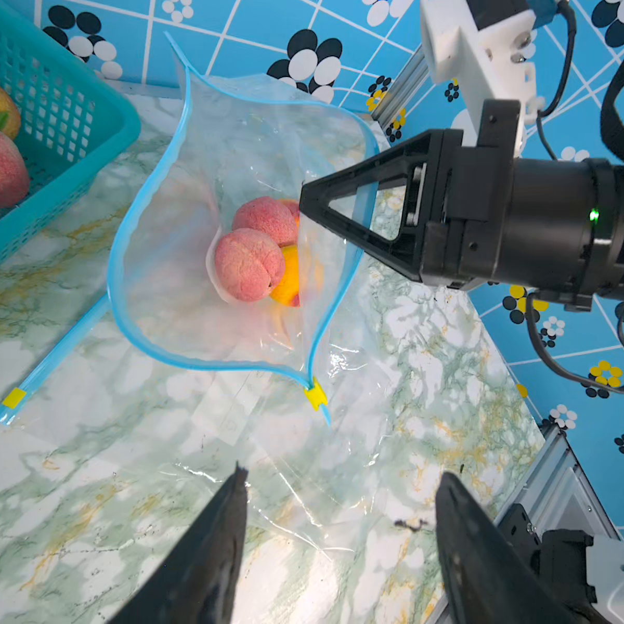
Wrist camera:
Operator: Sideways and up-down adjustment to point the claw at the teal basket at pixel (79, 124)? Answer in a sentence.
Robot: Translate 0.256 meters left and 0.073 meters up.
Operator: What's the camera depth reading for the teal basket at pixel (79, 124)? Answer in a sentence.
Robot: Its depth is about 0.347 meters.
